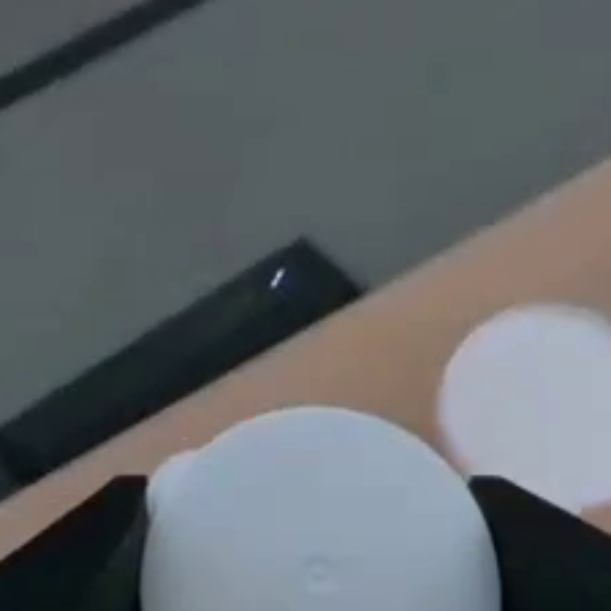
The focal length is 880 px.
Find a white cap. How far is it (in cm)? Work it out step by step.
Position in the image: (321, 566)
Endpoints: (142, 589), (498, 589)
Apparent span = 498 - 142 = 356 px
Physical span ~ 3.7 cm
Distance = focal length * physical span / apparent span = 880 * 3.7 / 356 = 9.1 cm
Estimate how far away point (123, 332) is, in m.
1.372
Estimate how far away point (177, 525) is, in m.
0.094
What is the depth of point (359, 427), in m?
0.097
